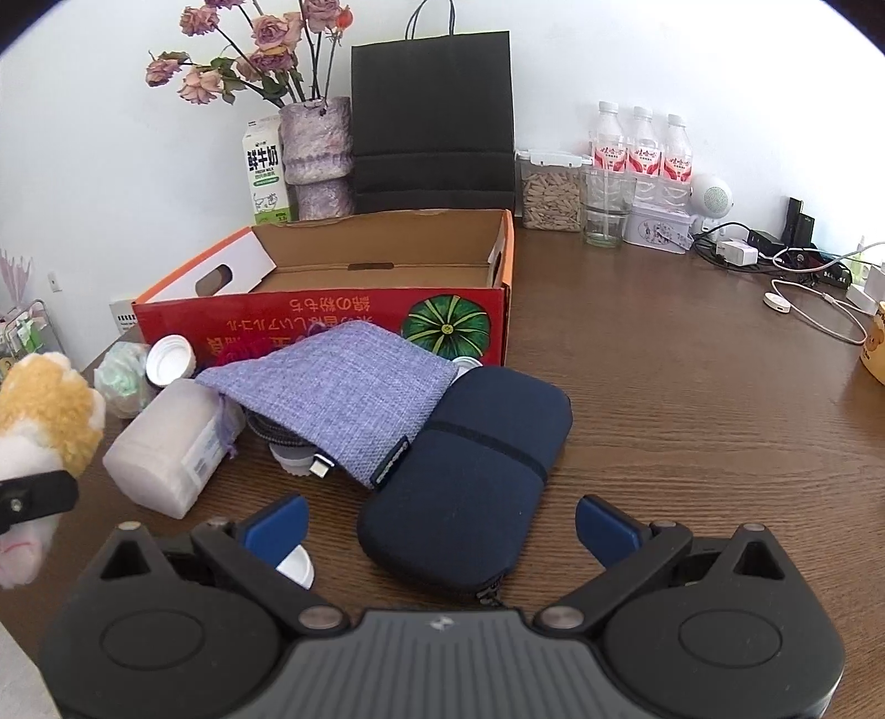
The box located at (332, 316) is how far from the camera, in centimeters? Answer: ~26.9 centimeters
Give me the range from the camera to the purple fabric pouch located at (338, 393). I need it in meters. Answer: ~0.213 meters
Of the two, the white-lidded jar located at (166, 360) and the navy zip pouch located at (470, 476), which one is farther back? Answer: the white-lidded jar
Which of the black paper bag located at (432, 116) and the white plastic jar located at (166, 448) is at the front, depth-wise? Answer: the white plastic jar
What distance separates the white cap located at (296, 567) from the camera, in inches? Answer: ~6.7 inches
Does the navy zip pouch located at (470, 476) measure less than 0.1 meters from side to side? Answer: yes
